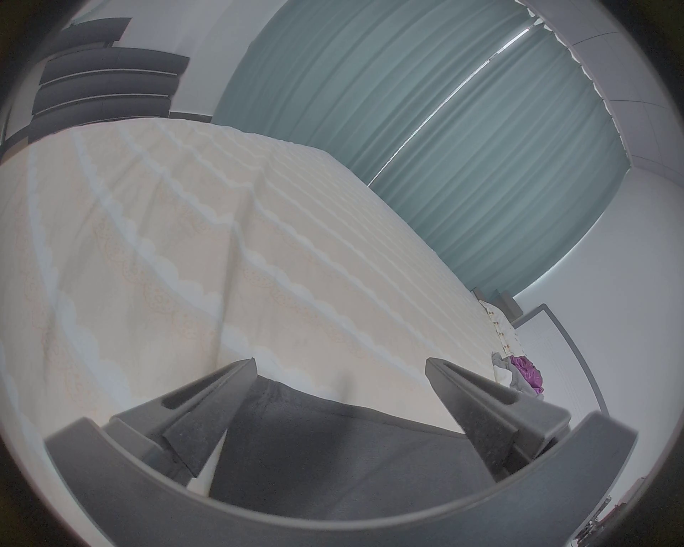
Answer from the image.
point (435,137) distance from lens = 39 inches
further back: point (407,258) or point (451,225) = point (451,225)
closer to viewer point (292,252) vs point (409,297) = point (292,252)
